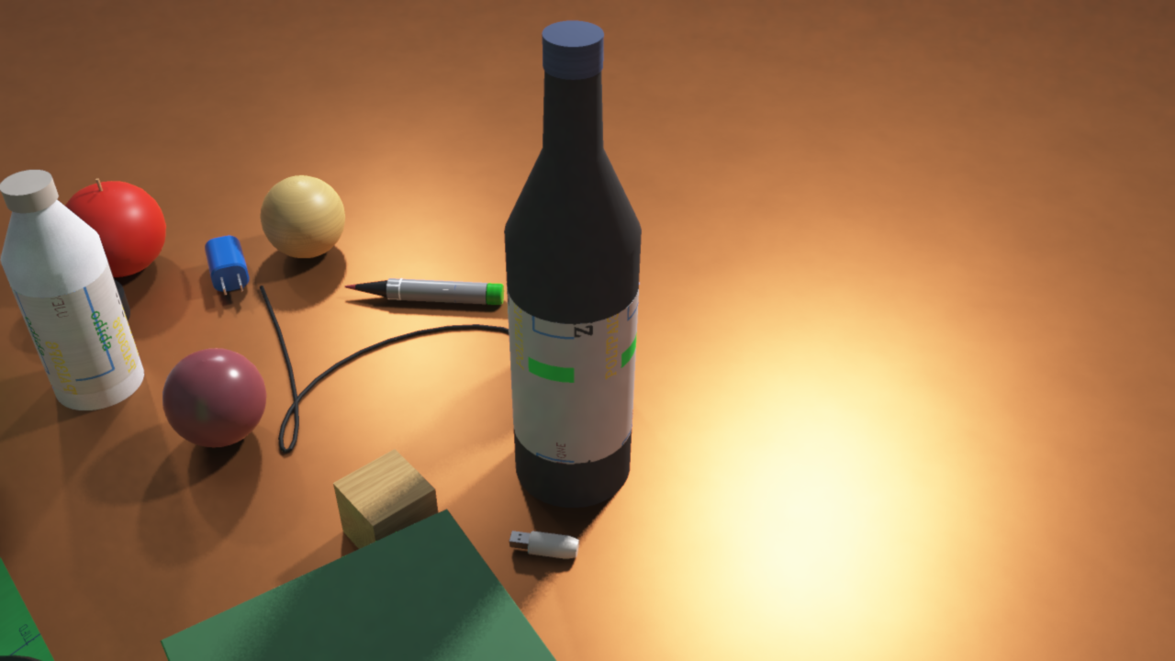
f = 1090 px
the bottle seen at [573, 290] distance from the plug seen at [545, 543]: 16.7 cm
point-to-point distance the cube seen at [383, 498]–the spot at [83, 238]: 26.4 cm
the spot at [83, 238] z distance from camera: 69.7 cm
